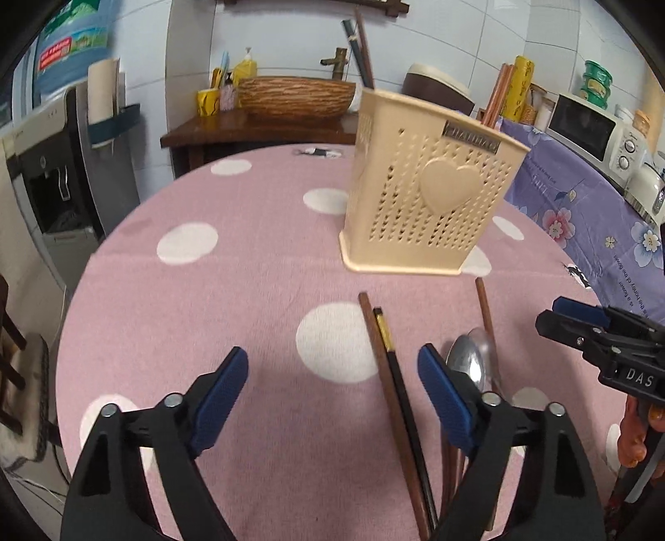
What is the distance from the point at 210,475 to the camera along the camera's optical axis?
10.2cm

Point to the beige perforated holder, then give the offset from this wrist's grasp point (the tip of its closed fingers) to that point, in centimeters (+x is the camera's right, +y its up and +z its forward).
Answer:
[424, 196], offset (7.0, 9.9, 4.9)

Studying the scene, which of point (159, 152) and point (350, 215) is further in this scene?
point (159, 152)

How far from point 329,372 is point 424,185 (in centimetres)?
15.1

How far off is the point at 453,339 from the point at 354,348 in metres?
0.087

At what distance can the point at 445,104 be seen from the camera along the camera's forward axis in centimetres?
72.7

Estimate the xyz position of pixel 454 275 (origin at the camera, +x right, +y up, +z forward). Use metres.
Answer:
(0.130, 0.005, 0.251)

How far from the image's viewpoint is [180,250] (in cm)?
22.4

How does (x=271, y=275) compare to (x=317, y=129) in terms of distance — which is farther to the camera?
(x=317, y=129)

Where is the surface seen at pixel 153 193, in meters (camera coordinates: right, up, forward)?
(-0.642, 0.306, 0.706)

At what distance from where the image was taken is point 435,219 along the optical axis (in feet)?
0.652

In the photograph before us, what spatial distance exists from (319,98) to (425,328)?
66.5 cm

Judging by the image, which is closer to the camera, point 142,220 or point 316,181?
point 142,220

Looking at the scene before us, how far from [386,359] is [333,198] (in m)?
0.233

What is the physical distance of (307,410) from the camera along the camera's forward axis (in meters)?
0.144

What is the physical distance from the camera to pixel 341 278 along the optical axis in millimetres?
228

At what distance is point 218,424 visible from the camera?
0.231 feet

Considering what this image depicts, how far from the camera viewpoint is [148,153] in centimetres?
59.6
